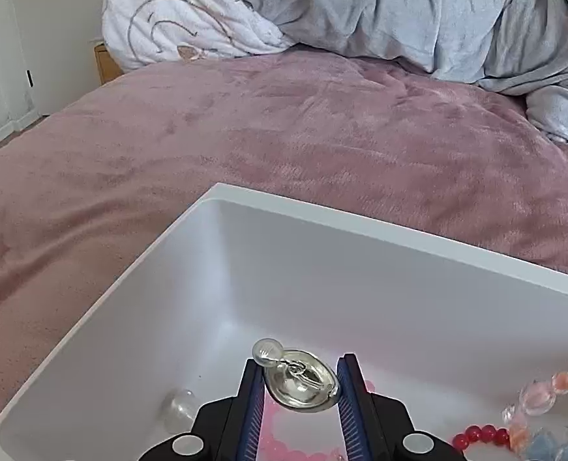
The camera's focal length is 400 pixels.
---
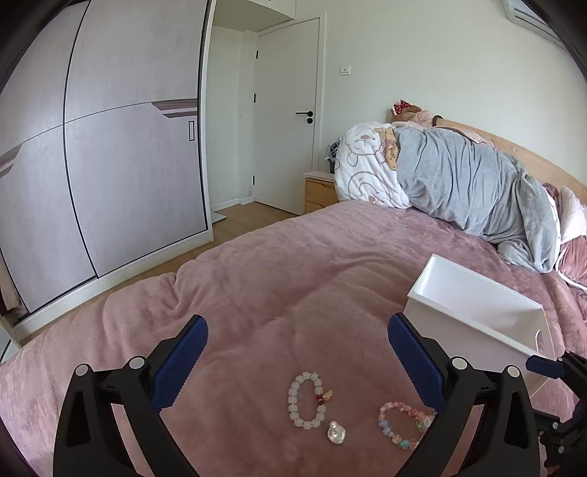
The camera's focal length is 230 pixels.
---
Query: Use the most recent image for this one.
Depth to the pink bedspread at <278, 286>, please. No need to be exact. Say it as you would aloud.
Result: Thirty-eight centimetres
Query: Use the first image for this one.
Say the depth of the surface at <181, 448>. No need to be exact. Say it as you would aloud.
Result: Seven centimetres
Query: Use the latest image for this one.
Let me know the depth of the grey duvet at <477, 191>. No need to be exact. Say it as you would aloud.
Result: Sixty-seven centimetres
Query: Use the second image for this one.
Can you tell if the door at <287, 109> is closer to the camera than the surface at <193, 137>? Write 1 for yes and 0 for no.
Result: 0
